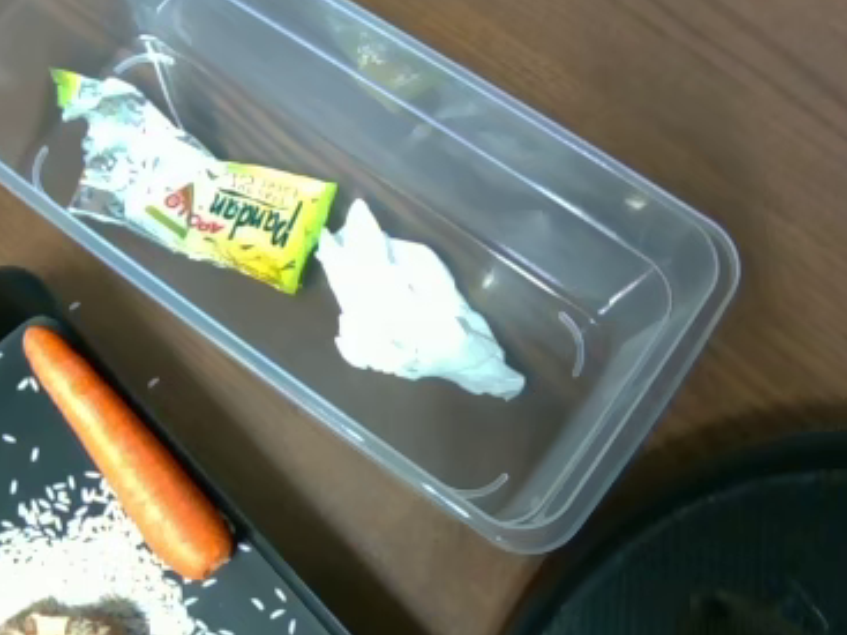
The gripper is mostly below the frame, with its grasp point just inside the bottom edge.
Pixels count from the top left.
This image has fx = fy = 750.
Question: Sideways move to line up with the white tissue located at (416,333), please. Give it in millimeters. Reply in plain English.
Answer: 39 mm right to line up with the white tissue located at (416,333).

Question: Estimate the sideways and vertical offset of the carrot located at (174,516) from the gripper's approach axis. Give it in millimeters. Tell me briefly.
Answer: Move 63 mm left and 120 mm down.

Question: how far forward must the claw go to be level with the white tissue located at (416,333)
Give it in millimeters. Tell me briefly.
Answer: Roughly 221 mm ahead of the tips.

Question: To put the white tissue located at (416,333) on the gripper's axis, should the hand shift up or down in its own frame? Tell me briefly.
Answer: It's down in the gripper's frame.

